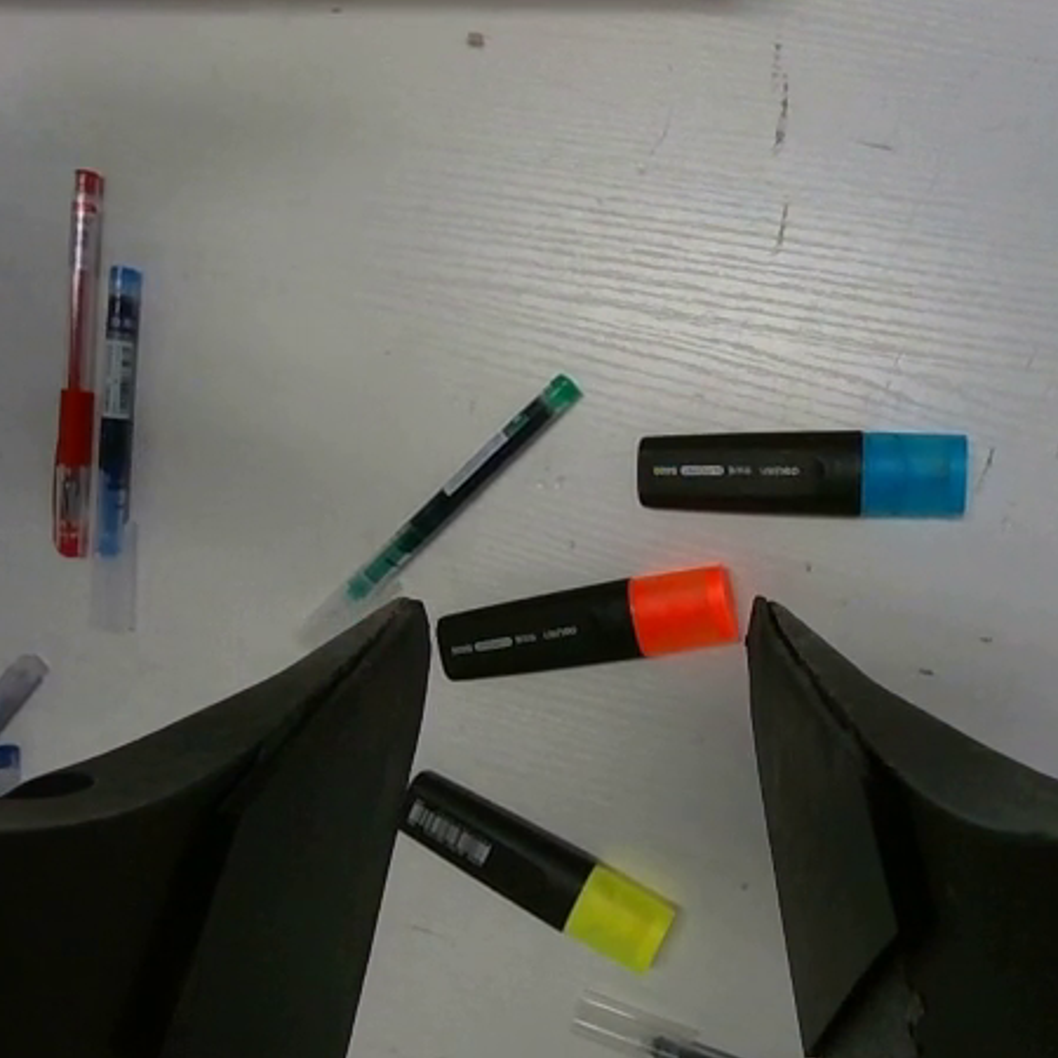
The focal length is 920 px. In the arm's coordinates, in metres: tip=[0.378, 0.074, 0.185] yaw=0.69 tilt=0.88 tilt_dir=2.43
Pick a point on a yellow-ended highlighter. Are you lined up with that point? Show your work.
Yellow-ended highlighter: at (586, 899)
Going straight down, the gripper lands at: (709, 555)
Gap right in the image: about -0.040 m
Gap up in the image: about -0.119 m
Image right, in the arm's axes = (cos(yaw), sin(yaw)) = (cos(0.69), sin(0.69)) = (0.771, 0.637)
Image up, in the arm's axes = (-sin(yaw), cos(yaw)) = (-0.637, 0.771)
Move = gap right * image right + gap up * image up = -0.040 * (0.771, 0.637) + (-0.119) * (-0.637, 0.771) = (0.045, -0.117) m
New position = tip + move = (0.378, 0.074) + (0.045, -0.117) = (0.423, -0.043) m
Length of the move = sqrt(0.045^2 + (-0.117)^2) = 0.125 m
Lined up (within 0.02 m)? 0.125 >= 0.02, so no
